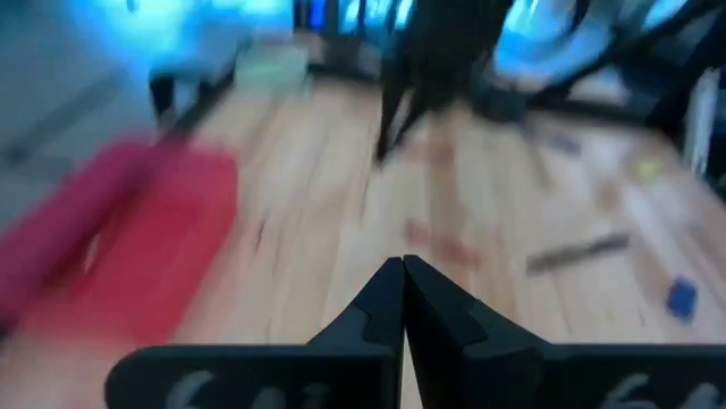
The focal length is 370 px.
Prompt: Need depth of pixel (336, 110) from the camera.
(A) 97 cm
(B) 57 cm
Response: B

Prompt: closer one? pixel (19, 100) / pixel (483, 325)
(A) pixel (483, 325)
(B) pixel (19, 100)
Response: A

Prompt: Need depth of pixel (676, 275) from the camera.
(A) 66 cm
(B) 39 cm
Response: B

